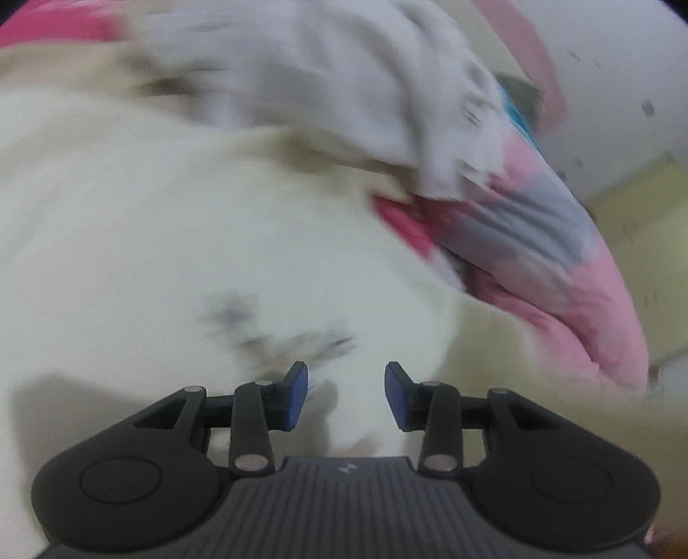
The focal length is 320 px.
the broad cream-white soft garment @ [172, 224] range from camera	18.0 centimetres
range to pixel [180, 340]	15.7 centimetres
pixel [279, 304] camera distance	20.8 centimetres
